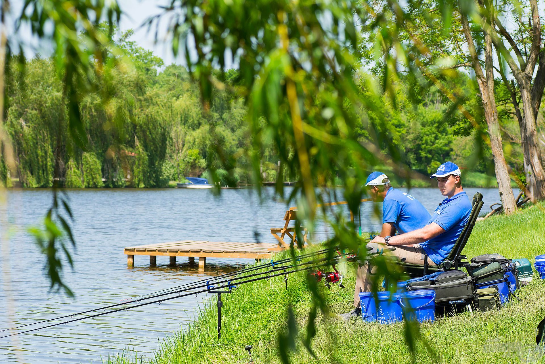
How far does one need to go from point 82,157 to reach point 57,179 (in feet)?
175

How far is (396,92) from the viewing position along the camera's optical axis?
150 inches

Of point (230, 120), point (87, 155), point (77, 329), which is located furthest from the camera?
point (87, 155)

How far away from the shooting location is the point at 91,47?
3.02 metres

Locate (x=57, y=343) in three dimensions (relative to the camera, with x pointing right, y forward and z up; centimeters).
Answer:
(-297, 1605, -224)

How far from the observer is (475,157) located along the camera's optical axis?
144 inches

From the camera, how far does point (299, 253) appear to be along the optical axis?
17047 millimetres

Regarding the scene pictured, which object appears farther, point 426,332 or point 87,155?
point 87,155

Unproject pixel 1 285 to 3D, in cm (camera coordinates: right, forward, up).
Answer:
(-587, 2512, -223)

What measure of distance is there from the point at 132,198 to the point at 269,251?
48973 mm

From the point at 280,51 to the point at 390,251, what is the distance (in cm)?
766

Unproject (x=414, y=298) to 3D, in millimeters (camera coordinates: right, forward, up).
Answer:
(1182, 9672, -969)

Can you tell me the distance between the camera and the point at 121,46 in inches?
127

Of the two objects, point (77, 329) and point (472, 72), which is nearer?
point (472, 72)

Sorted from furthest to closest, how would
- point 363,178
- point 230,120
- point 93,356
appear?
point 93,356
point 230,120
point 363,178

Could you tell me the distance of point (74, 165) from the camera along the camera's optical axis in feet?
190

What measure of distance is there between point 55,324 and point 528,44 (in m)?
27.6

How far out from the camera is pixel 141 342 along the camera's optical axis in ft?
51.5

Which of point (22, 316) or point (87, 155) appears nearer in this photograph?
point (22, 316)

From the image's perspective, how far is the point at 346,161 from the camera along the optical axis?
105 inches

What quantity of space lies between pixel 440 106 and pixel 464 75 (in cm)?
150

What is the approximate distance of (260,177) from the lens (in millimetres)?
2879

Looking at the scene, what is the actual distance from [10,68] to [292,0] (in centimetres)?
103
